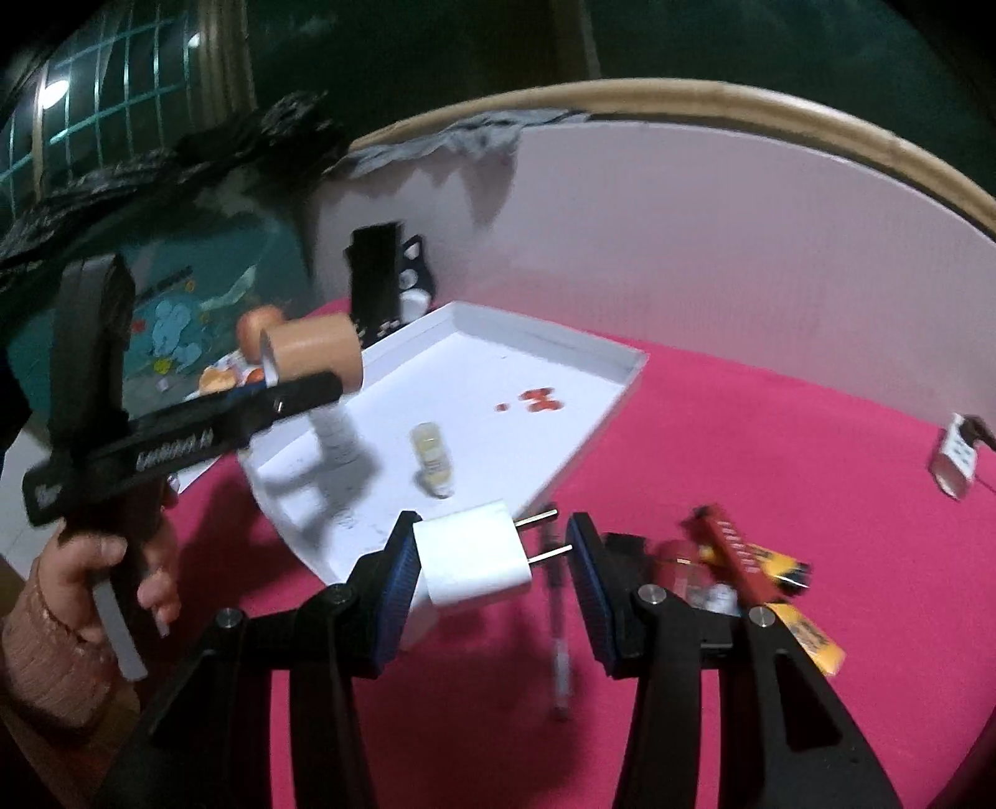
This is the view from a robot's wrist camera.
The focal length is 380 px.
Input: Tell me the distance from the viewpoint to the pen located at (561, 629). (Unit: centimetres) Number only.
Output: 19.1
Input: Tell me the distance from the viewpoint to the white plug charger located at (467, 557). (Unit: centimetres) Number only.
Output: 9.8
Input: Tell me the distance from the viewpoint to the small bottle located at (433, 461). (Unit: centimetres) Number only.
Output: 24.3
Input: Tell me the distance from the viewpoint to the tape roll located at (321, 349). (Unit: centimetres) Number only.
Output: 18.2
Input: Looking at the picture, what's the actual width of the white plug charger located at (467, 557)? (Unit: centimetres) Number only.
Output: 2.8
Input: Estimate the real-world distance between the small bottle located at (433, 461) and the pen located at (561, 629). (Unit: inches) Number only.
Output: 5.1
